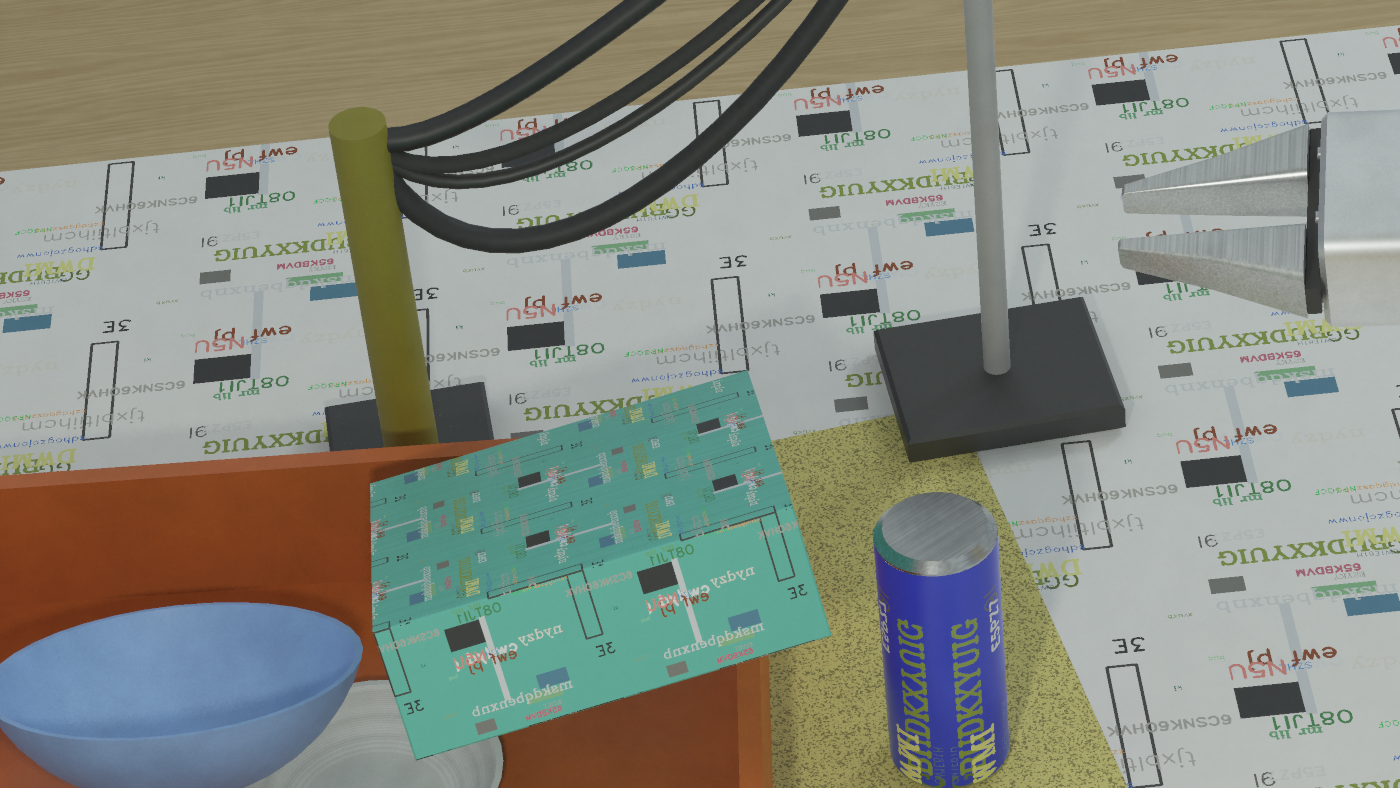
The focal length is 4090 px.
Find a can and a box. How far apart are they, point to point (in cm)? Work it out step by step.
Can: pixel (942, 639), depth ≈ 174.4 cm
Box: pixel (587, 566), depth ≈ 165.7 cm
Offset in the image plane ≈ 15.3 cm
Depth offset = 174.4 - 165.7 = 8.7 cm
Total distance = √(offset in the image plane² + depth offset²) = √(15.3² + 8.7²) = 17.6 cm
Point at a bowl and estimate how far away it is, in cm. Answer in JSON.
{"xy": [178, 694], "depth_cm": 185.5}
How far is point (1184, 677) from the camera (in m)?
1.849
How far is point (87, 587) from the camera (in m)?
1.947
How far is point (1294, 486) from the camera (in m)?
1.945
